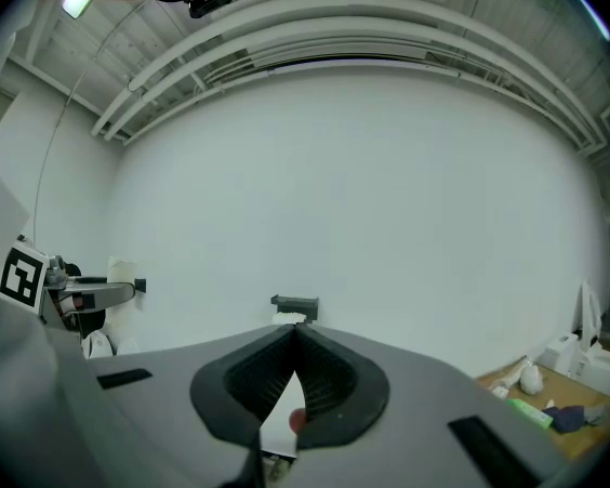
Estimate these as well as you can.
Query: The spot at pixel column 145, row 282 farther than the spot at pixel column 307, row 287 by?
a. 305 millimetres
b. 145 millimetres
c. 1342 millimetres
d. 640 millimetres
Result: b
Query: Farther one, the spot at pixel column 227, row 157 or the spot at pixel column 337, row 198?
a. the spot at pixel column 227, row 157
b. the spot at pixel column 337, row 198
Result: a
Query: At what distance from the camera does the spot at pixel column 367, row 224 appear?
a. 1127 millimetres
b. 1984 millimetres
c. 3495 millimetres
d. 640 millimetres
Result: d
